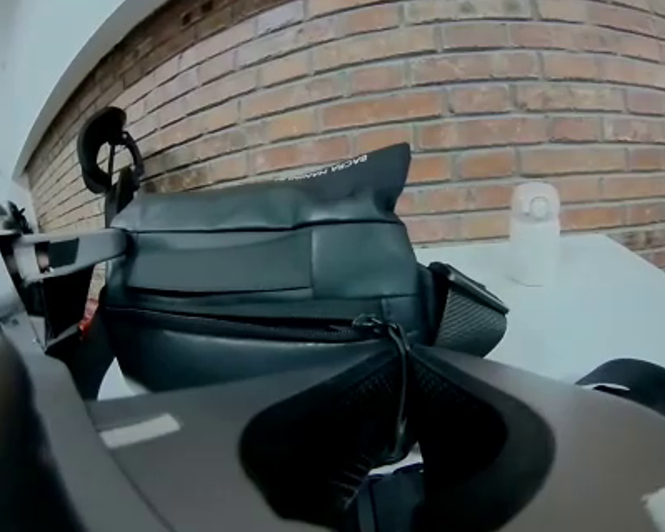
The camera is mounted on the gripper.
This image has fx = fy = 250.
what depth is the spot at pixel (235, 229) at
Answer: 6.7 inches
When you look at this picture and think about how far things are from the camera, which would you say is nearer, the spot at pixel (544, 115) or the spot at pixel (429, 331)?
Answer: the spot at pixel (429, 331)
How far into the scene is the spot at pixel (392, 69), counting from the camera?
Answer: 13.8 inches
